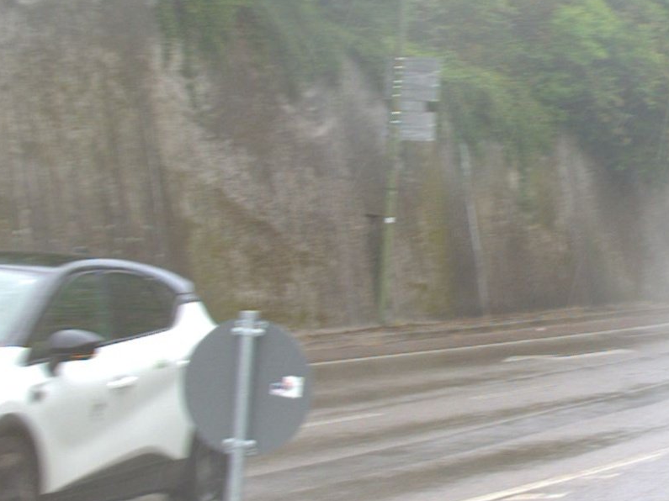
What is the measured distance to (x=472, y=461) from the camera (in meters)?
20.9

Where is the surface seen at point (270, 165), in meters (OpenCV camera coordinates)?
(-0.80, -1.07, 36.62)

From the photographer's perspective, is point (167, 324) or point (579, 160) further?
point (579, 160)

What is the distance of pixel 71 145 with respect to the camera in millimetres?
31352

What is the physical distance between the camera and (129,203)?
1278 inches

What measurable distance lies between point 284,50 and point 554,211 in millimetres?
11161

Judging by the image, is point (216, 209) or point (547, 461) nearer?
point (547, 461)

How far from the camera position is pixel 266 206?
36291 millimetres

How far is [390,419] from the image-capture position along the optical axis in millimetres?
25299

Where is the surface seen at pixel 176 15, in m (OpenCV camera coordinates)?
(-1.88, -2.78, 34.62)

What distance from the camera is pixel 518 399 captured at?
2830 centimetres

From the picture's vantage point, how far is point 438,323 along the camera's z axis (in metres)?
40.4

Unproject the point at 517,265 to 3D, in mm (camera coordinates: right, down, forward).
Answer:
(2910, 235, 45640)

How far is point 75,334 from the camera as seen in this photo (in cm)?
1496

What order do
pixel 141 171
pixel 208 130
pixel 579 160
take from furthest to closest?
pixel 579 160, pixel 208 130, pixel 141 171

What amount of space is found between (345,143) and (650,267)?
49.7 feet

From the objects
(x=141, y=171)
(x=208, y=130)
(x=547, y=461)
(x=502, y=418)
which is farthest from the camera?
(x=208, y=130)

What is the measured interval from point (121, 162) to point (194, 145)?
7.03ft

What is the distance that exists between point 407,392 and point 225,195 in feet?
23.4

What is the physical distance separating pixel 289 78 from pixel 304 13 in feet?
3.32

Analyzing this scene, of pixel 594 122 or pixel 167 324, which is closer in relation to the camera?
pixel 167 324

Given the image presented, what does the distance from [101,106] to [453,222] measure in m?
11.6

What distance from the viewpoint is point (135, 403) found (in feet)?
50.4
